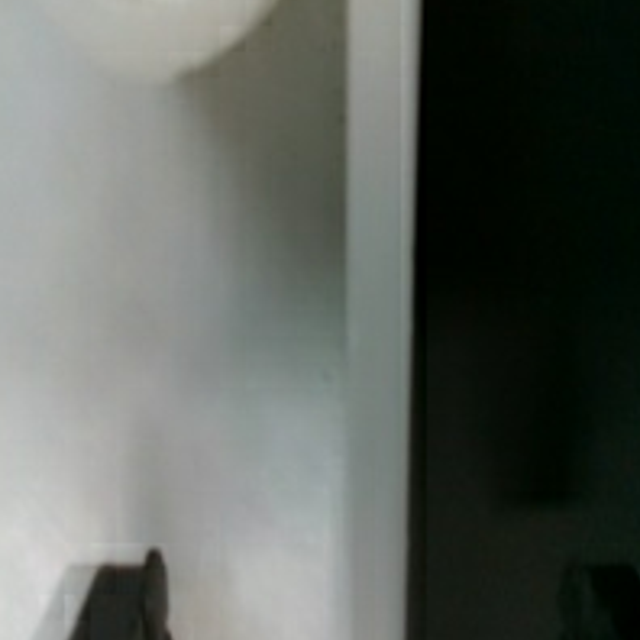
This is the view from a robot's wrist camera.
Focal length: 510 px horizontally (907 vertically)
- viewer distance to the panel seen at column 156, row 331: 8.6 cm
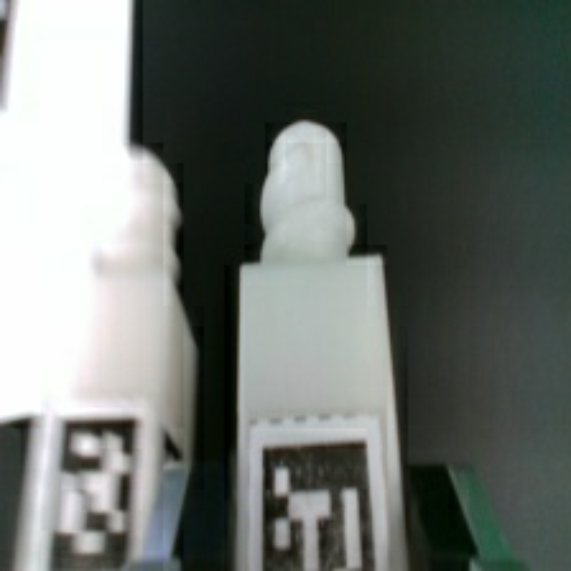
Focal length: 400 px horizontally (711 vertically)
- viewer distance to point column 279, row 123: 16.9 cm
